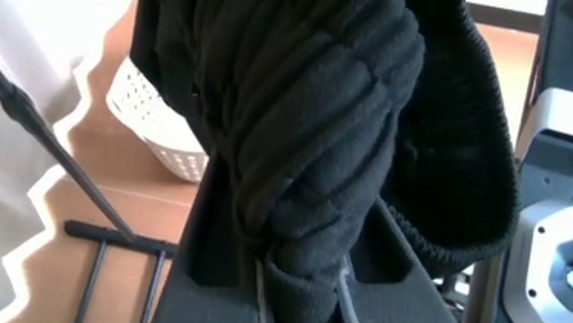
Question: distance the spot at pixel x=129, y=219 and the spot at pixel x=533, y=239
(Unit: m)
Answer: 1.11 metres

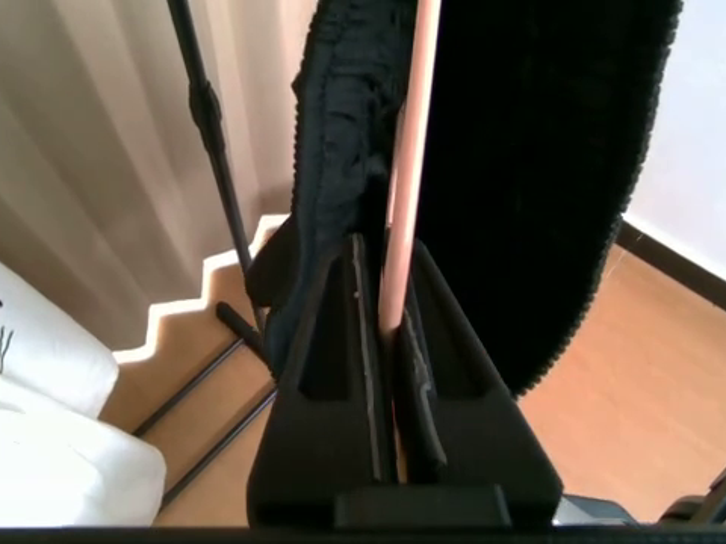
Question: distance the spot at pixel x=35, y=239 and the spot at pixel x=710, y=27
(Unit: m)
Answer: 1.38 metres

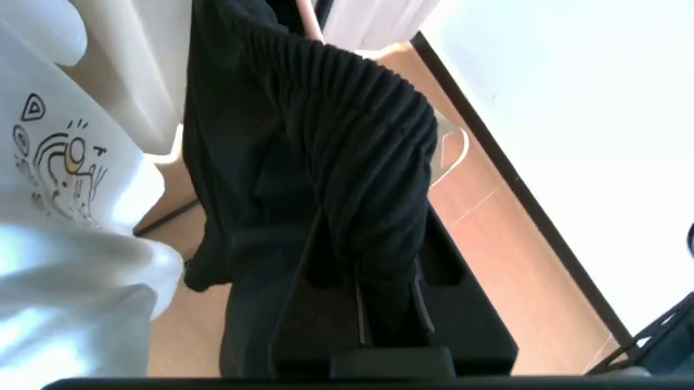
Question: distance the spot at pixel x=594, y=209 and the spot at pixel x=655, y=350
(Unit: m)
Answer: 1.07 metres

